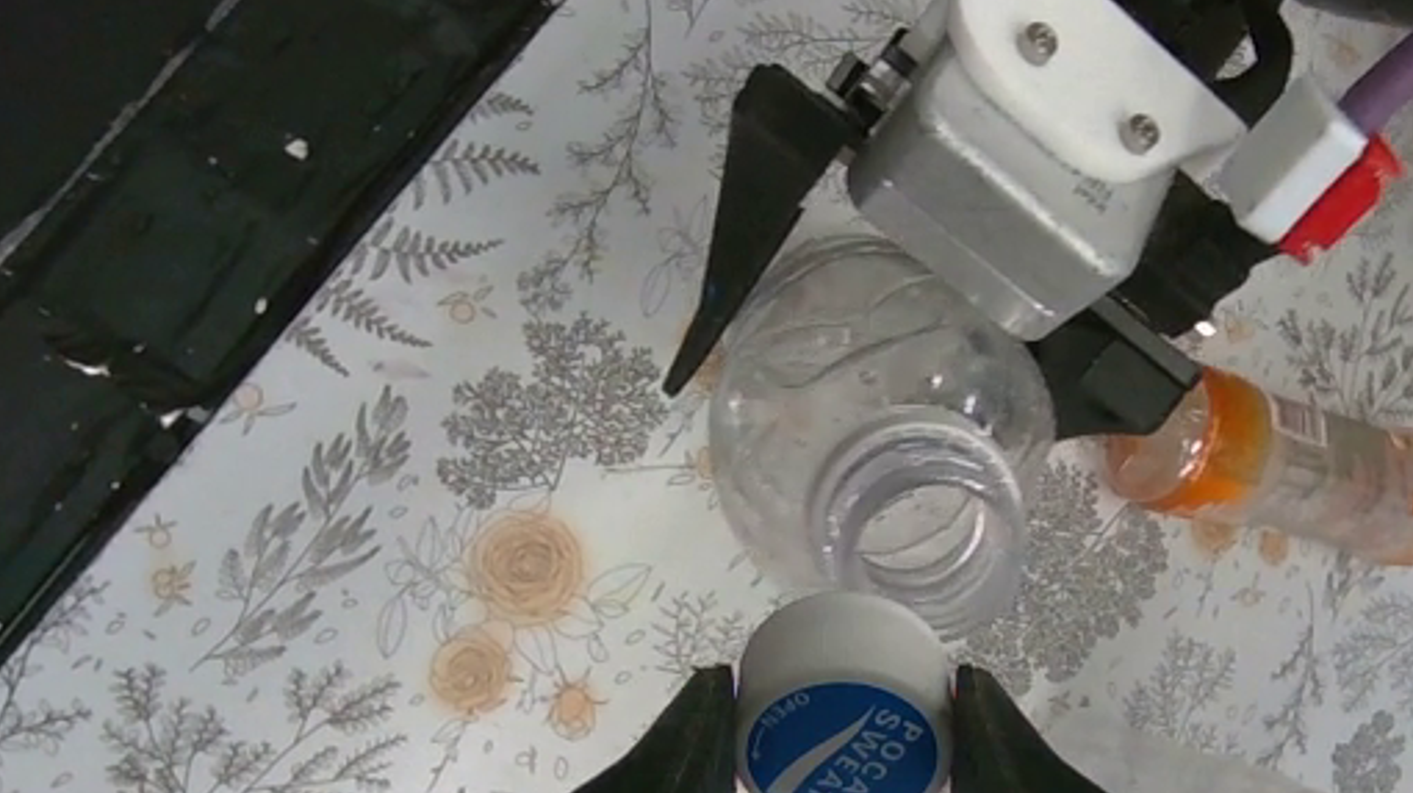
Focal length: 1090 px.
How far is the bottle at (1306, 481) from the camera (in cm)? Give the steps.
Physical size: about 5.3 cm
Endpoints: (1294, 534), (1323, 412)
Apparent size = sqrt((1323 - 1294)^2 + (534 - 412)^2) = 125 px
Depth = focal length * physical size / apparent size = 1090 * 5.3 / 125 = 46.2 cm
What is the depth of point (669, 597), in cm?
40.9
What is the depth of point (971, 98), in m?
0.15
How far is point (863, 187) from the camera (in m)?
0.17
